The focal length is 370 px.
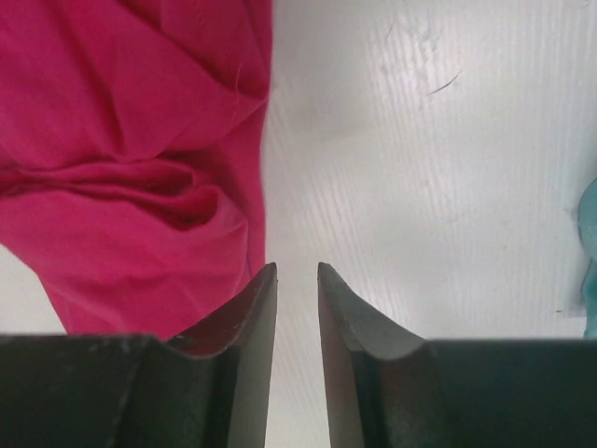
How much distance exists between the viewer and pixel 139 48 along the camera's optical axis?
0.16 metres

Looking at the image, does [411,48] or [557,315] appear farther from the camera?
[557,315]

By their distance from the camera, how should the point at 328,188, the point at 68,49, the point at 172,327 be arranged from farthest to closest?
the point at 172,327, the point at 328,188, the point at 68,49

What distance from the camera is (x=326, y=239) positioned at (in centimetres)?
23.1

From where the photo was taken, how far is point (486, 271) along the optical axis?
232mm

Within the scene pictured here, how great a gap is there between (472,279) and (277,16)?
0.633 feet

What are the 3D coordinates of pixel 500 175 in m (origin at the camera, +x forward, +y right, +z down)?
(0.202, 0.112, -0.030)

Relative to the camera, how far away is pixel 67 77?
0.17 m

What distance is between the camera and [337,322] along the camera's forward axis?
0.09 metres

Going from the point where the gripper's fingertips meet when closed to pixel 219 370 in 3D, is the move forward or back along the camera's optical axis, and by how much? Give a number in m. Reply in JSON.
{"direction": "back", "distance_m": 0.104}

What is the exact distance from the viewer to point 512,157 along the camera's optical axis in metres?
0.20

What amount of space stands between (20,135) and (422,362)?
22.9cm

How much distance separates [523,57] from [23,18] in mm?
232

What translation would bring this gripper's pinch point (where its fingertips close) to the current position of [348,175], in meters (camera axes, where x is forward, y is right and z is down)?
(0.060, 0.029, -0.048)

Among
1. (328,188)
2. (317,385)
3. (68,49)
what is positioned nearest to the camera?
(68,49)

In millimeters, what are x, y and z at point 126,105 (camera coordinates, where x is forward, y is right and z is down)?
(176, -84, -60)

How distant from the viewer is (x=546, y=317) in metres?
0.25

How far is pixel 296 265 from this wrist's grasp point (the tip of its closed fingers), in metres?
0.09

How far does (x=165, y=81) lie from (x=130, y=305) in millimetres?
144

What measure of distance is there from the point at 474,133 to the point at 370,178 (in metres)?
0.06

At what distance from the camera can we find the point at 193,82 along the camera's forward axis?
164 mm

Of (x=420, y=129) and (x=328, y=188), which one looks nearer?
(x=420, y=129)

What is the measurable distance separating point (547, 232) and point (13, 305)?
38.6 centimetres

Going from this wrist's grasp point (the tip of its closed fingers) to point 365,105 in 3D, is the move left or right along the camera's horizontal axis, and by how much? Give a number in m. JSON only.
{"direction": "right", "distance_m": 0.036}

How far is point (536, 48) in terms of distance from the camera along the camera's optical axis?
0.563 ft

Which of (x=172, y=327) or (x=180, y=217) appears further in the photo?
(x=172, y=327)

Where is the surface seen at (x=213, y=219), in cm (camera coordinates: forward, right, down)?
(18.2, -4.3, -0.5)
